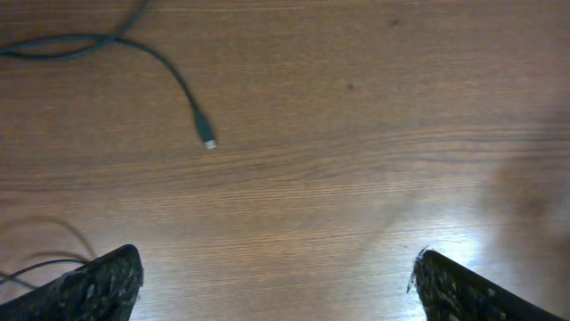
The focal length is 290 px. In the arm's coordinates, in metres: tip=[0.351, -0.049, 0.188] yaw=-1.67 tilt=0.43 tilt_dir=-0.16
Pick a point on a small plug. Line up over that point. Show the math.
Small plug: at (208, 143)
Where the gripper would land: (278, 188)
Offset right in the image ≈ -0.071 m
Offset up in the image ≈ 0.045 m
Image right, in the arm's axes = (cos(yaw), sin(yaw)) = (cos(-1.67), sin(-1.67)) = (-0.099, -0.995)
Image up, in the arm's axes = (-sin(yaw), cos(yaw)) = (0.995, -0.099)
Move = offset right × image right + offset up × image up = -0.071 × (-0.099, -0.995) + 0.045 × (0.995, -0.099) = (0.052, 0.066) m
Goal = tip + move = (0.351, -0.049) + (0.052, 0.066) = (0.403, 0.017) m
Length of the move = √(0.052² + 0.066²) = 0.084 m
Lined up before moving (within 0.02 m)? 0.084 ≥ 0.02, so no
